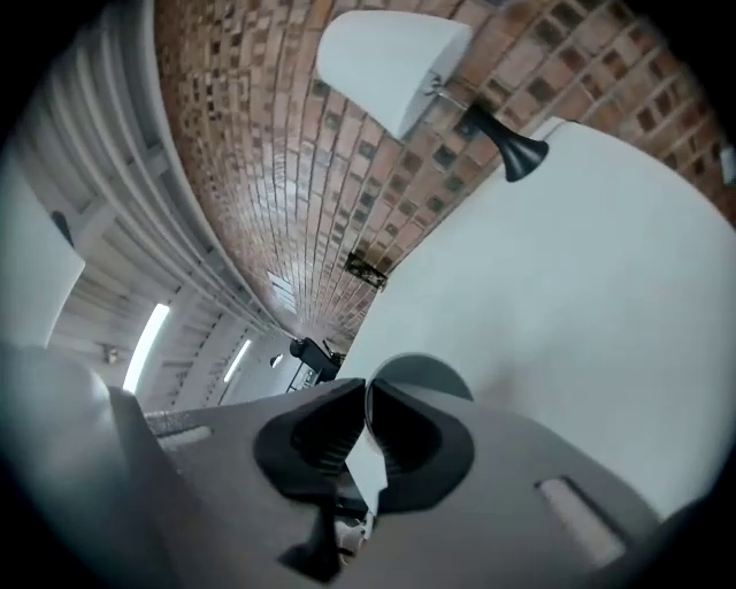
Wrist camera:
Query: Can you tell how far the surface at (239, 301) is from the camera?
Result: 299.8cm
Query: Camera-to-surface at (307, 174) range?
Result: 52.5cm
Query: Under 27cm from the camera, the surface at (413, 189)?
Result: No
Query: What distance separates the surface at (445, 288) from the camera?
Result: 28.2cm
